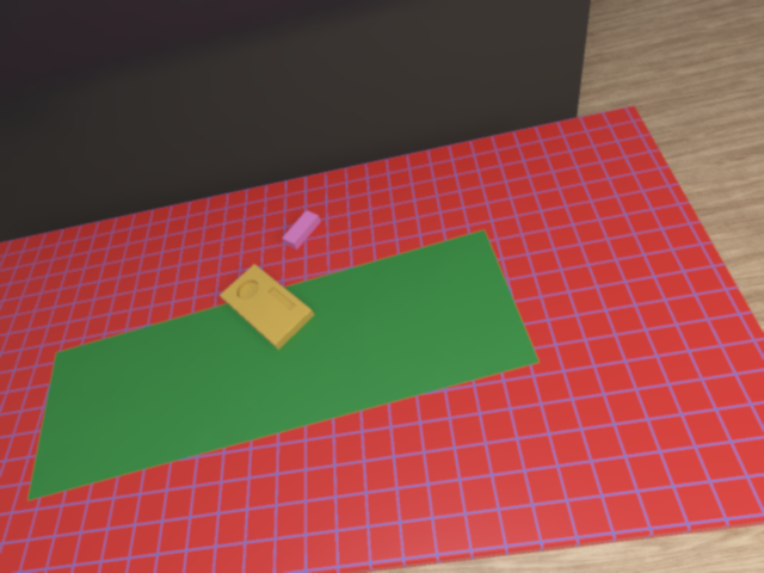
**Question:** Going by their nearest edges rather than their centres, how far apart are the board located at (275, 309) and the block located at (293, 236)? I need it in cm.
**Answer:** 6 centimeters

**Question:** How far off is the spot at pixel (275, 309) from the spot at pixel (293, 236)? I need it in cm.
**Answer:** 13 centimeters

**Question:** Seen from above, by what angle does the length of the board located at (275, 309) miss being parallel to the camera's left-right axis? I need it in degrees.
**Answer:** 44 deg

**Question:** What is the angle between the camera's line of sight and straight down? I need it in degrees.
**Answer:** 36 deg

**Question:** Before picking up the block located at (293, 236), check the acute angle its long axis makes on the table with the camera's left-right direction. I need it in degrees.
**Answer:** 55 deg

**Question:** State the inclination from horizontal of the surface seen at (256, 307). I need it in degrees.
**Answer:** 0 deg

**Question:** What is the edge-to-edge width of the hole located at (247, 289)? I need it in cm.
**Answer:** 3 centimeters

